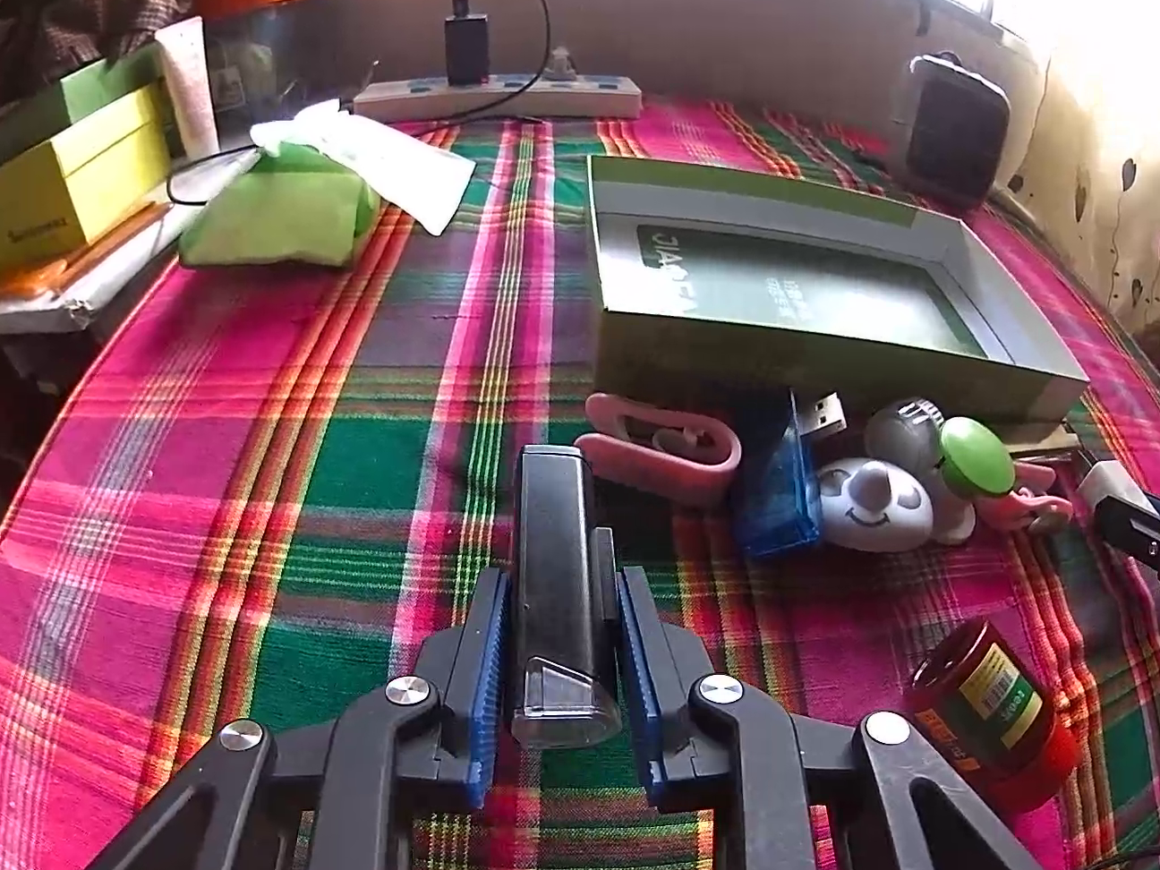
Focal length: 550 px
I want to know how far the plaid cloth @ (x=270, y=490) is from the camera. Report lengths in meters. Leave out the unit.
0.163

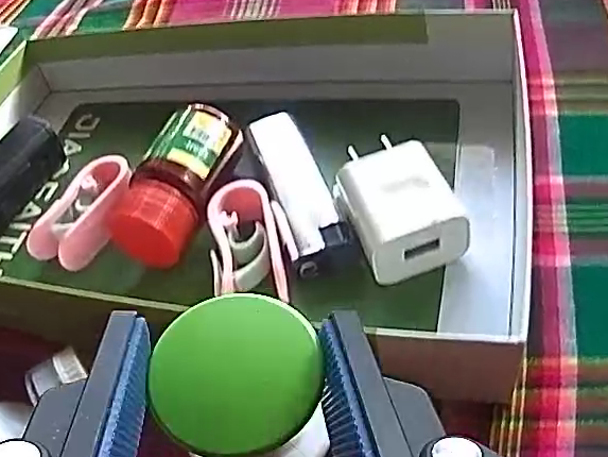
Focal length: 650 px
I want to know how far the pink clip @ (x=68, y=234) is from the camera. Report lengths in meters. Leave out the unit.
0.236

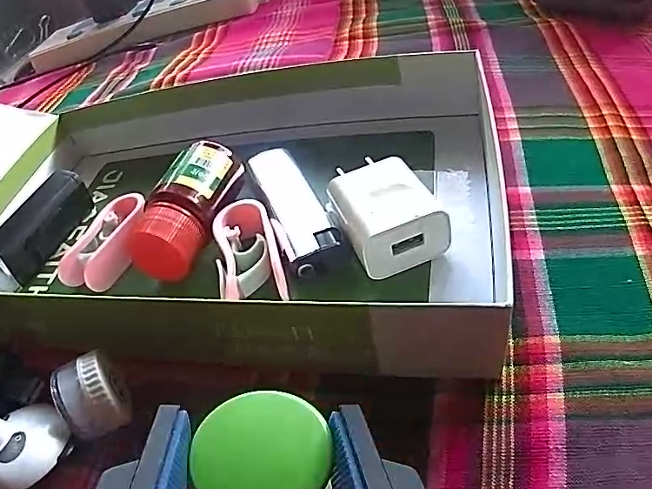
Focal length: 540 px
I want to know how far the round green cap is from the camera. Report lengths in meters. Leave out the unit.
0.113

